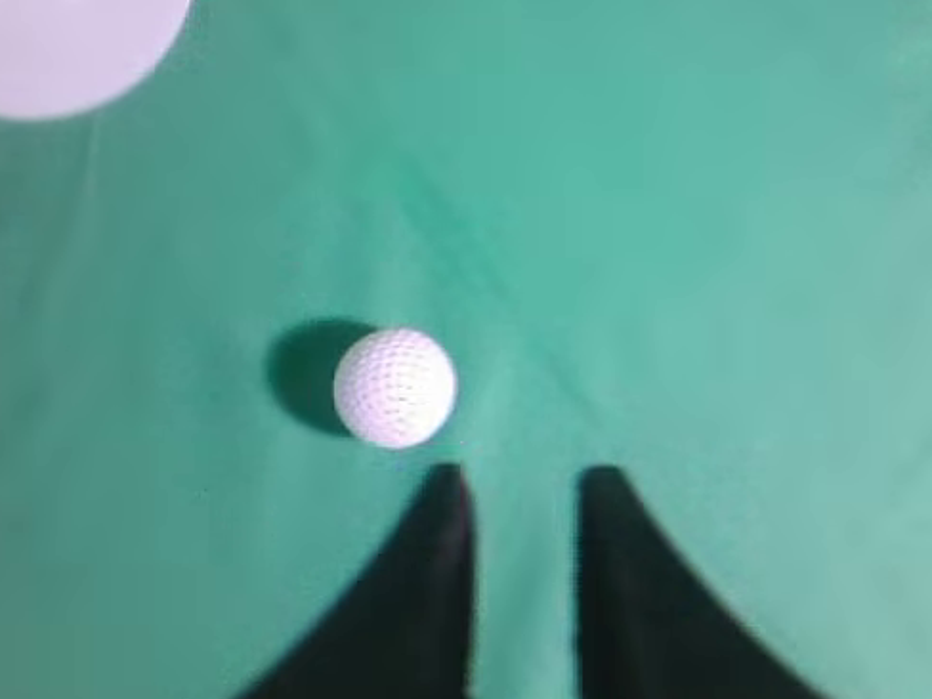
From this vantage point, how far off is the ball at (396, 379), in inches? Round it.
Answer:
12 inches.
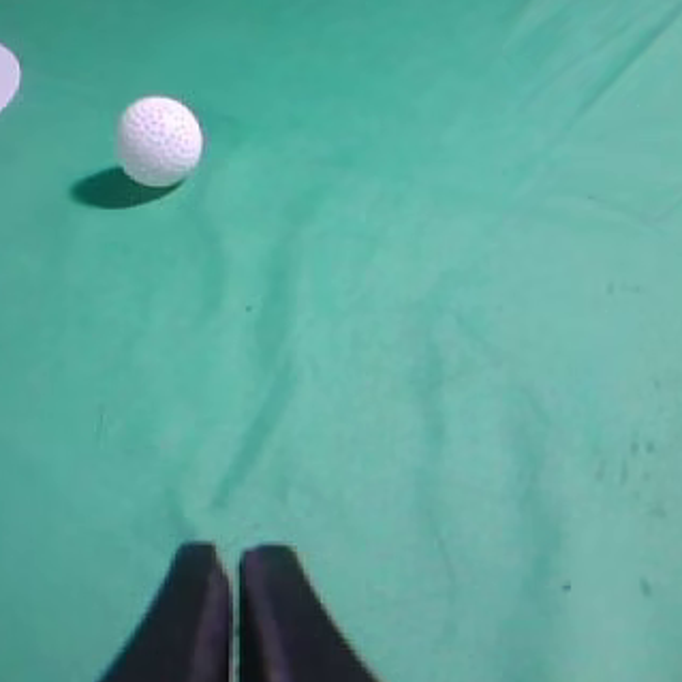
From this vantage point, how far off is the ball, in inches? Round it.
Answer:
18 inches.
